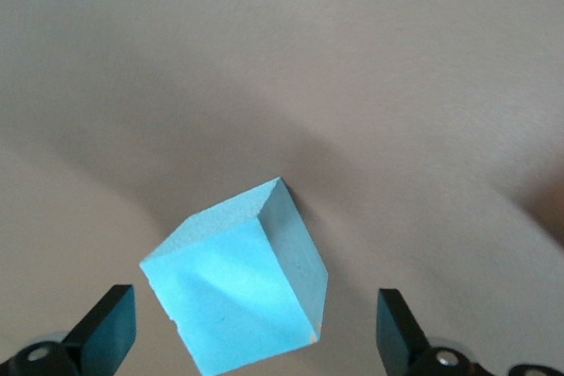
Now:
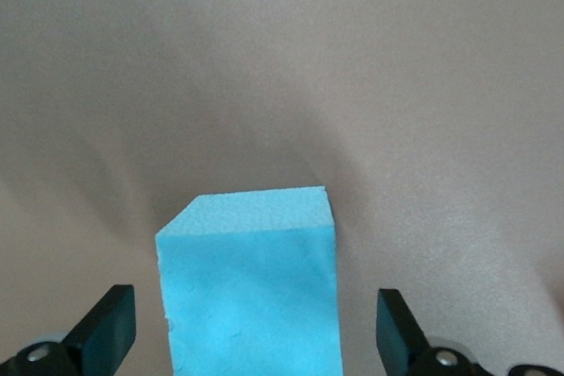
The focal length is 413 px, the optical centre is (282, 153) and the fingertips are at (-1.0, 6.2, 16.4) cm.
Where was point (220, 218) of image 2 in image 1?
[189, 234]
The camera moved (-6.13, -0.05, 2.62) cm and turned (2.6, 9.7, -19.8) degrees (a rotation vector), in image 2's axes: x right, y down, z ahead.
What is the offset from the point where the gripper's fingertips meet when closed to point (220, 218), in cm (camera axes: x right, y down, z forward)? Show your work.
Match in image 1: (189, 234)
Lens distortion: small
Corrected for the turn = (189, 234) rotated by (-2.6, -9.7, 19.8) degrees = (85, 207)
Shift in x = 85 - 220 = -135 px
Pixels from centre = 85 - 282 = -197 px
Depth = (focal length · move right - pixels from centre · move ahead) / shift = (413 · (-6.13) - (-197) · 2.62) / (-135) = (-2531.69 - (-516.14)) / (-135) = -2015.55 / (-135) = 14.9 cm
Right of the camera = (x - centre x) · depth / focal length = (220 - 282) · 14.9 / 413 = -2.2 cm
Down from the camera = (y - centre y) · depth / focal length = (218 - 153) · 14.9 / 413 = 2.3 cm
From the fingertips = (right, down, depth) - fingertips = (-2.2, 2.3, 14.9) - (-1.0, 6.2, 16.4) = (-1.2, -3.9, -1.5) cm
Between the fingers? no
